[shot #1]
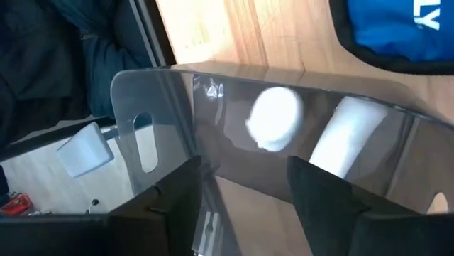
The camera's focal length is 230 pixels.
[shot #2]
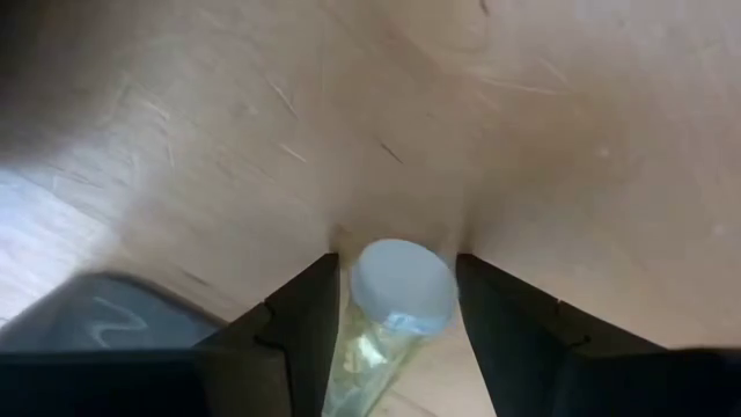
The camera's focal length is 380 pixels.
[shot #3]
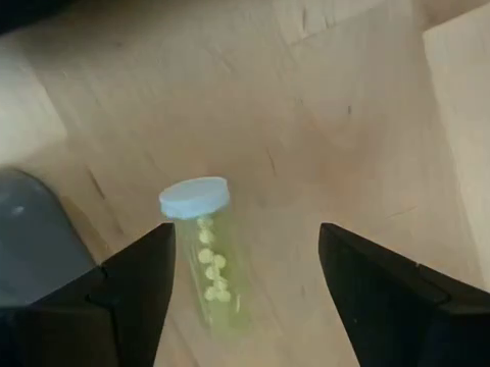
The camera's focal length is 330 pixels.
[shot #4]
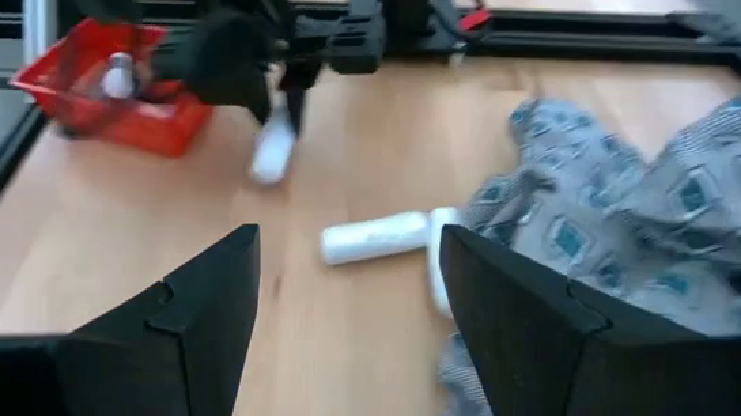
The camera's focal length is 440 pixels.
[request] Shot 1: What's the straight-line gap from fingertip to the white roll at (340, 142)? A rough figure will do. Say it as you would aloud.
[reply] Eighty-seven millimetres
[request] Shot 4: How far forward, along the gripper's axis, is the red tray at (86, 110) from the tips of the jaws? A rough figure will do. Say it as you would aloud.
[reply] Two hundred sixty millimetres
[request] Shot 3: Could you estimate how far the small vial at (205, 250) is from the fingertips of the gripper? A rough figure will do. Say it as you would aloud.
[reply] Forty-five millimetres
